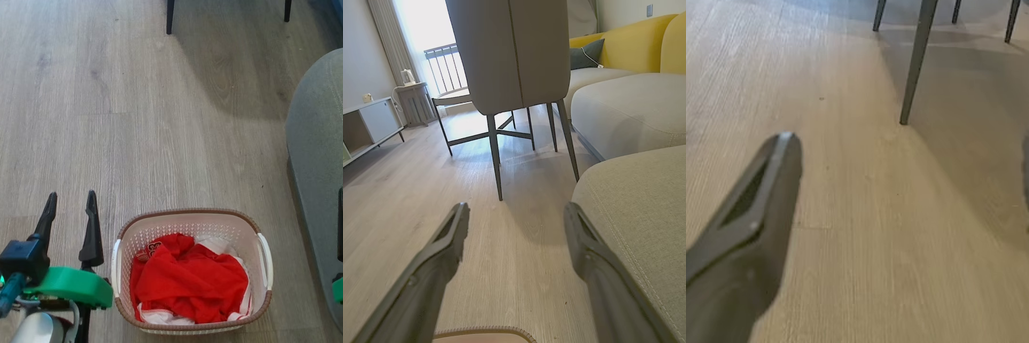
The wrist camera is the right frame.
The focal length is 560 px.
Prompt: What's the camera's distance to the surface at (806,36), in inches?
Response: Depth: 56.5 in.

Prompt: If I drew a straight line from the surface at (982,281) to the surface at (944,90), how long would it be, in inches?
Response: It comes to 22.2 in.

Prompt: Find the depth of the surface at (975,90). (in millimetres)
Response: 1280 mm from the camera.

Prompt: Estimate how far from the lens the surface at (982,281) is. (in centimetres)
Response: Its depth is about 81.8 cm.

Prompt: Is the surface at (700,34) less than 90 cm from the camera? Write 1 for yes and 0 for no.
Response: 0

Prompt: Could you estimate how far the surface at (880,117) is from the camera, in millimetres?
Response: The surface at (880,117) sits about 1144 mm away.

